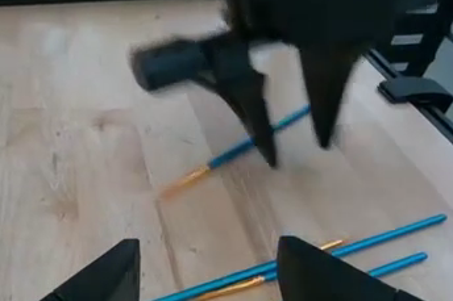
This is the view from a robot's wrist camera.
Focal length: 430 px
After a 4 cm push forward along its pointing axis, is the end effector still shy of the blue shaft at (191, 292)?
yep
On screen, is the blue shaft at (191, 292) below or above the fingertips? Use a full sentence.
In the camera image, the blue shaft at (191, 292) is below the fingertips.
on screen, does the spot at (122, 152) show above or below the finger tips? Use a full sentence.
In the image, the spot at (122, 152) is above the finger tips.
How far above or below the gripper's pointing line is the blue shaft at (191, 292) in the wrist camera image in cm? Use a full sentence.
The TCP, moving up or down in the tool frame to center on the blue shaft at (191, 292), needs to go 8 cm down.
